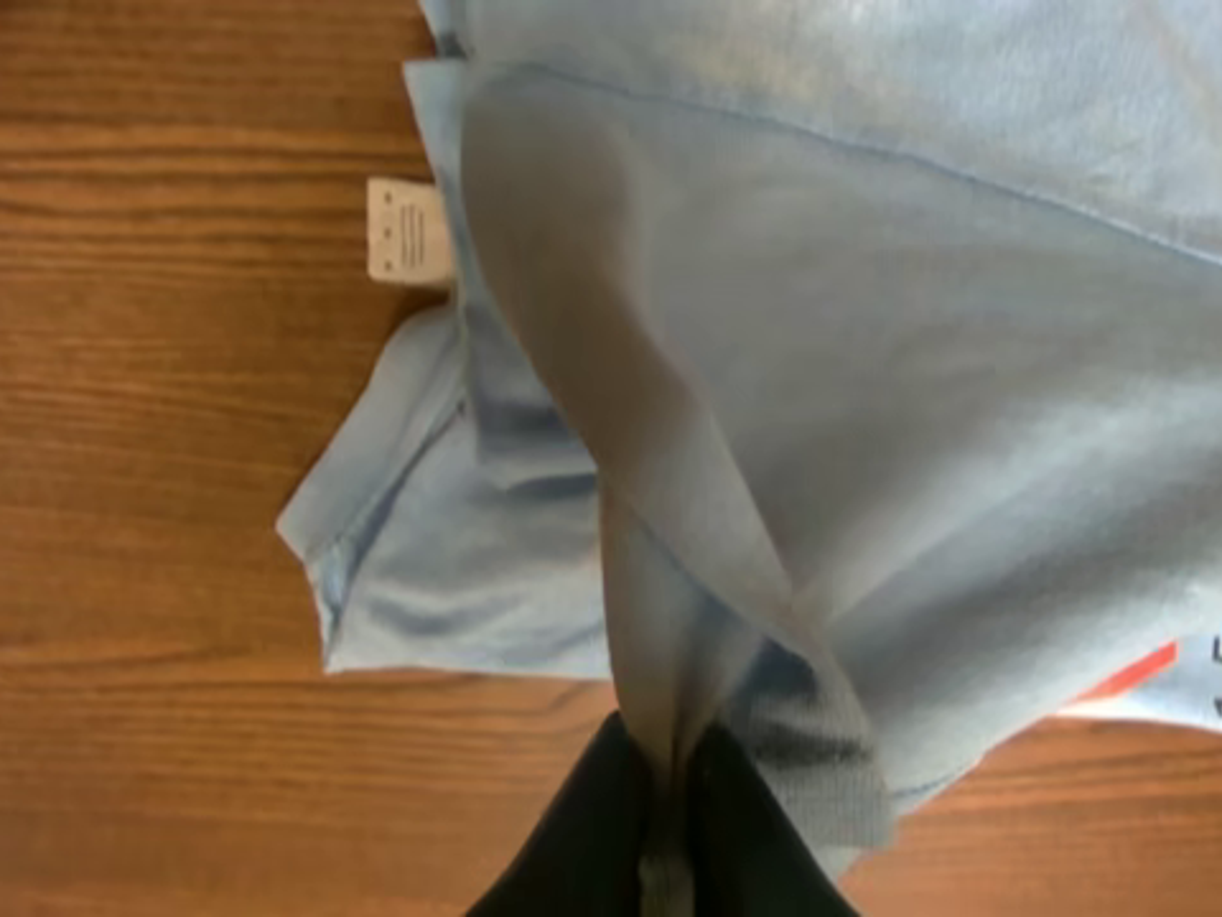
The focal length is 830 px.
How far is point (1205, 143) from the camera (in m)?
0.196
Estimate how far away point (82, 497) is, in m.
0.255
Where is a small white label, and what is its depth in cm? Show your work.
Pixel: (411, 255)
Edges: (408, 183), (413, 284)
Span in the image = sqrt((413 - 408)^2 + (284 - 183)^2) = 101 px
Actual span ≈ 2.6 cm
Depth = focal length * actual span / span in the image = 830 * 2.6 / 101 = 21.4 cm
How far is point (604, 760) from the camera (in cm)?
7.9
